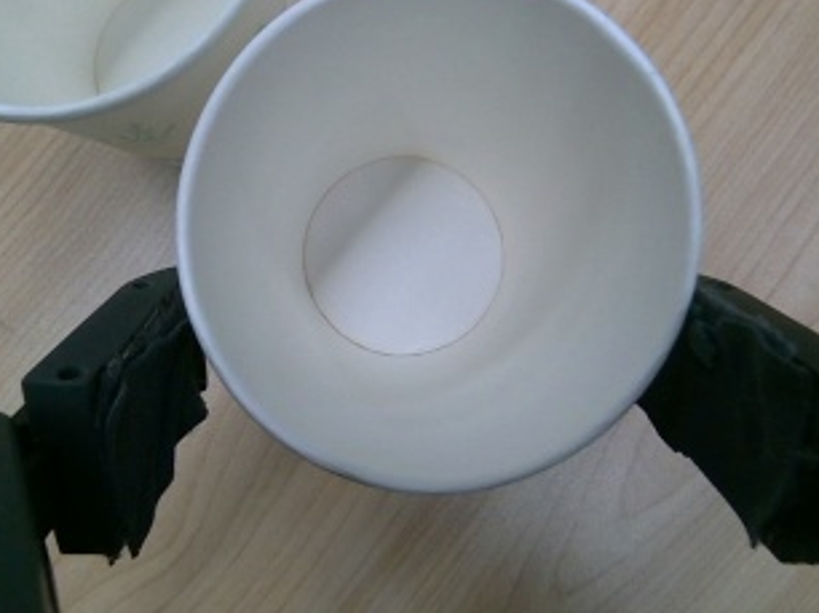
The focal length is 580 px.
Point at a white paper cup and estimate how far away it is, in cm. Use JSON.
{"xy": [437, 215], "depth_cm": 14.3}
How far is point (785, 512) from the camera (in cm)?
6.7
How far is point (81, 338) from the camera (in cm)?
7.3
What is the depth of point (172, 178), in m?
0.160
